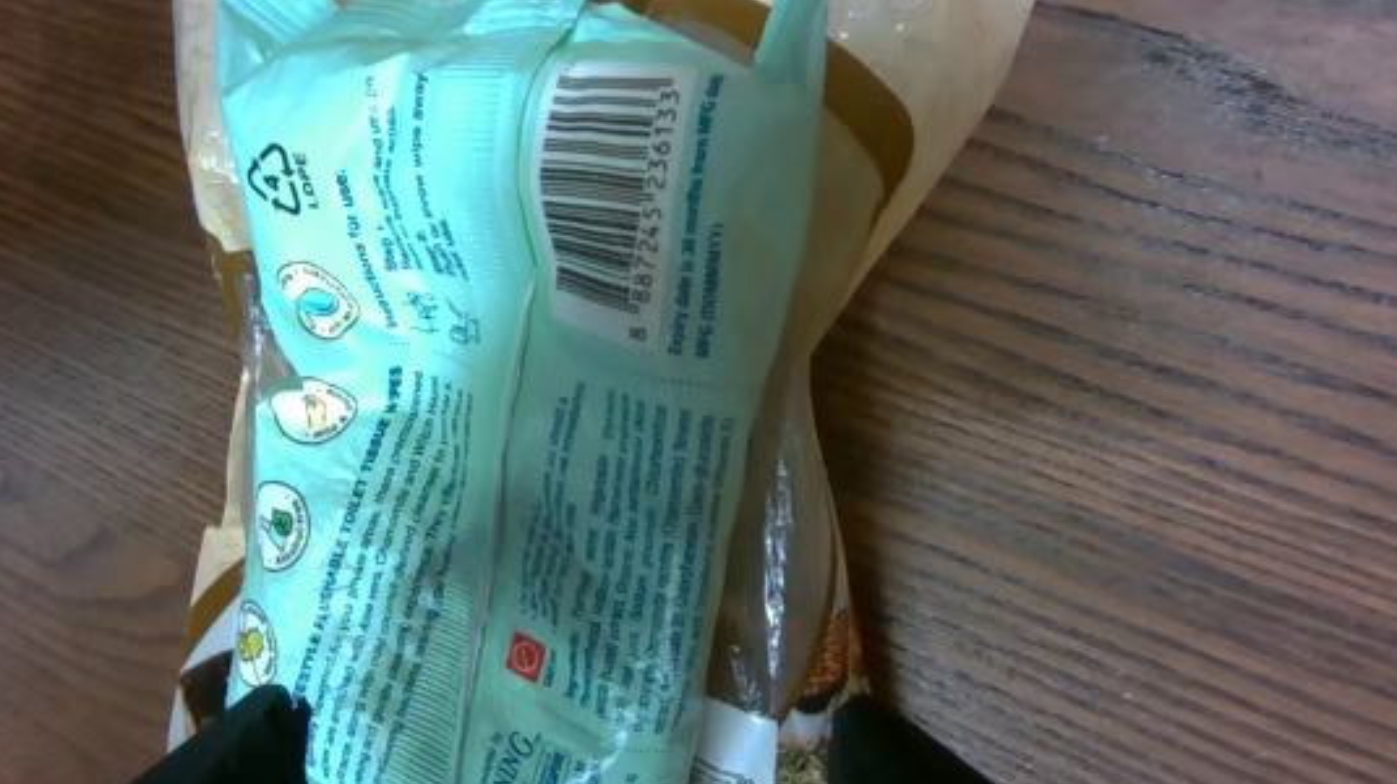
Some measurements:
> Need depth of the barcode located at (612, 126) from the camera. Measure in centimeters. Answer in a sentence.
From the viewpoint of this photo, the barcode located at (612, 126) is 8.6 cm away.
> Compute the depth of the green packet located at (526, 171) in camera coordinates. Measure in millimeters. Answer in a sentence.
In this image, the depth of the green packet located at (526, 171) is roughly 90 mm.
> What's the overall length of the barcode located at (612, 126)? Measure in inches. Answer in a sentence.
Physically, the barcode located at (612, 126) is about 1.1 in in length.
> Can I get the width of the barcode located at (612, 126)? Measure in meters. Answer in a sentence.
The breadth of the barcode located at (612, 126) is about 0.014 m.
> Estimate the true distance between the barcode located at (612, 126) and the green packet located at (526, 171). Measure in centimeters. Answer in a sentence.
The estimated distance from the green packet located at (526, 171) to the barcode located at (612, 126) is 1.1 cm.
